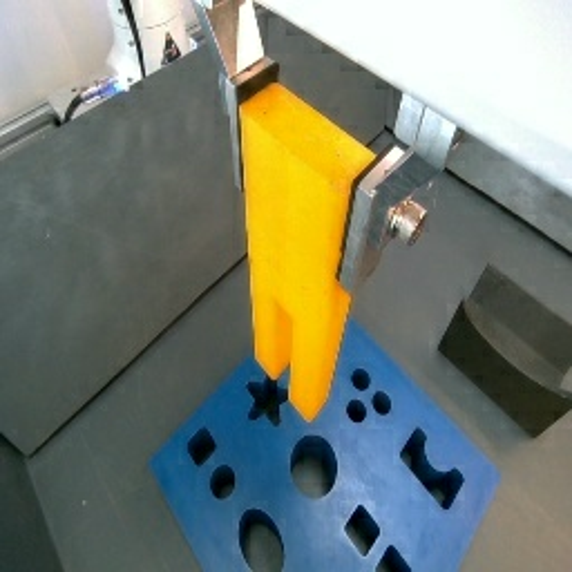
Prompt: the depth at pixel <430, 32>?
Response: 0.067 meters

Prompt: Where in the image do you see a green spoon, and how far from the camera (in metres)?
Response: Can't see any green spoon

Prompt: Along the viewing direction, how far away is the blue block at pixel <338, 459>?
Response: 0.314 meters

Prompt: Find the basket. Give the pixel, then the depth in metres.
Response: Not in view

